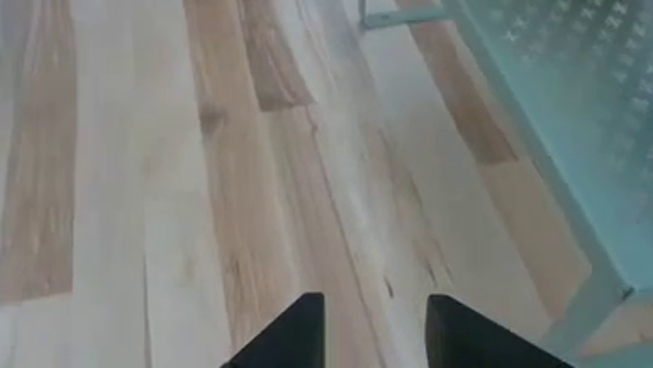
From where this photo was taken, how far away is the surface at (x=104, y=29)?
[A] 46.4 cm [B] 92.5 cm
A

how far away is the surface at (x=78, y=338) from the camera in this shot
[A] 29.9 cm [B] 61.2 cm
A

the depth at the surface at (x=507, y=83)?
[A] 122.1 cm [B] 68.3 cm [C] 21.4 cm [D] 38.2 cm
C

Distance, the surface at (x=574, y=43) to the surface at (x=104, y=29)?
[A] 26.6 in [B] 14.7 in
B

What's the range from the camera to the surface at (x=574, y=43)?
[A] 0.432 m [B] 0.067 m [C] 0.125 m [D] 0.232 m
D

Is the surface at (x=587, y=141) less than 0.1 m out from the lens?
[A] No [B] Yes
A

